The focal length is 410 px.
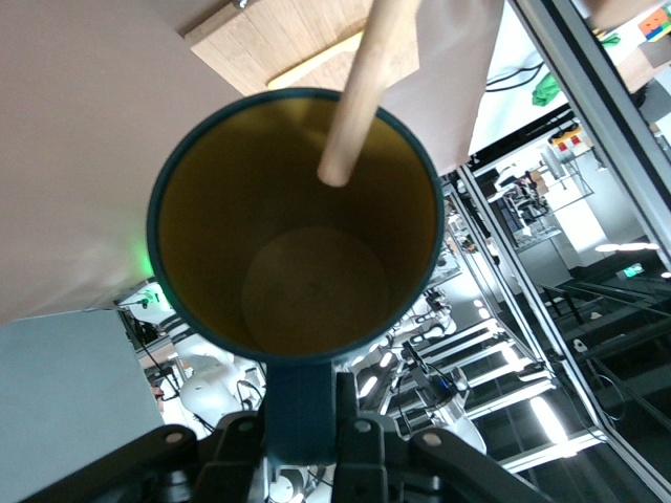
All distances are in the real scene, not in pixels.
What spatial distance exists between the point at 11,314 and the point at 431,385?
3.282 feet

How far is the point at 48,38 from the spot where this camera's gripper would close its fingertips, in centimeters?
38.0

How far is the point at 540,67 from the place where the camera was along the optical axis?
97.6cm

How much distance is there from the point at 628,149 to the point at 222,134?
48.7 cm

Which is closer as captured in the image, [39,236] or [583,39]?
[583,39]

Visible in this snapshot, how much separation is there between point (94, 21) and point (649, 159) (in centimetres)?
56.2

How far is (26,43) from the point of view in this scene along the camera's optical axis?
33.4cm

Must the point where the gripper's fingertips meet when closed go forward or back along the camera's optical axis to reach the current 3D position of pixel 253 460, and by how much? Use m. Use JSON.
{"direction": "back", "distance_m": 0.065}

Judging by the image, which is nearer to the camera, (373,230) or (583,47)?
(373,230)

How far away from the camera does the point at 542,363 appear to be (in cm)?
161.8

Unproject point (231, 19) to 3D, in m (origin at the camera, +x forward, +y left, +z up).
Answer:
(0.390, 0.104, 0.229)

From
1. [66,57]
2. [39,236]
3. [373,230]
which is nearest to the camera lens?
[373,230]

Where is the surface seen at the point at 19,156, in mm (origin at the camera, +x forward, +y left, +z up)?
(447, 354, 110)

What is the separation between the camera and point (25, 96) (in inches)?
14.99

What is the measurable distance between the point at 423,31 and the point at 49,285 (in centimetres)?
84.7

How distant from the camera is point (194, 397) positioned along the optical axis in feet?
3.468

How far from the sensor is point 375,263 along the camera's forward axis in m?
0.184

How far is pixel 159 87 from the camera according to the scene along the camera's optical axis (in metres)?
0.450

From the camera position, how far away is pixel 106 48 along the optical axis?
1.222ft

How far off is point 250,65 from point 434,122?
65.1 cm

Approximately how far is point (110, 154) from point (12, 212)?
0.158 metres

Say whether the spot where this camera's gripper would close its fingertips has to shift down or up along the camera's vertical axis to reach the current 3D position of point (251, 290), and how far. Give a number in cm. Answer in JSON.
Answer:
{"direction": "up", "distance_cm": 4.7}

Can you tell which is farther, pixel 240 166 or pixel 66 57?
pixel 66 57

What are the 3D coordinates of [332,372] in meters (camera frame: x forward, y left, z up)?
(0.116, 0.002, -0.033)

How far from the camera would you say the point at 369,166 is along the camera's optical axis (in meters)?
0.137

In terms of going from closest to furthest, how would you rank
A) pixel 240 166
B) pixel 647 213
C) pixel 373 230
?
1. pixel 240 166
2. pixel 373 230
3. pixel 647 213

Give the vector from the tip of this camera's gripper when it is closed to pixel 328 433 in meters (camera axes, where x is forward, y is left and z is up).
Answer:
(-0.055, -0.008, 0.014)
